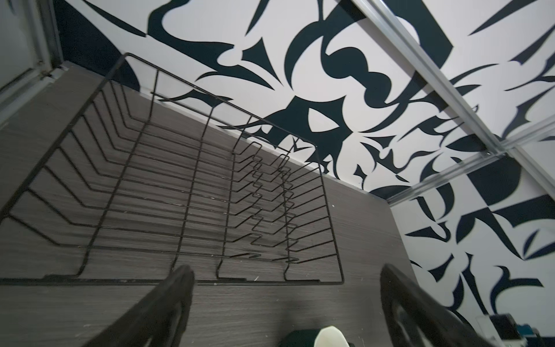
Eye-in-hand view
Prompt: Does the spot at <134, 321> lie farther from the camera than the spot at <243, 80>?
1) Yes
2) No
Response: 2

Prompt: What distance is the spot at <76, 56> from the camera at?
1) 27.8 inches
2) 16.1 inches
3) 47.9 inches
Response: 2

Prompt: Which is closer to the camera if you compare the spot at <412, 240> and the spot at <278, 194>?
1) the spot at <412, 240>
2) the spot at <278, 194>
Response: 2

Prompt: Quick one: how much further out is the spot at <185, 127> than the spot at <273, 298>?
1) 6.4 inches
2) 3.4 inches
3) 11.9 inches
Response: 2

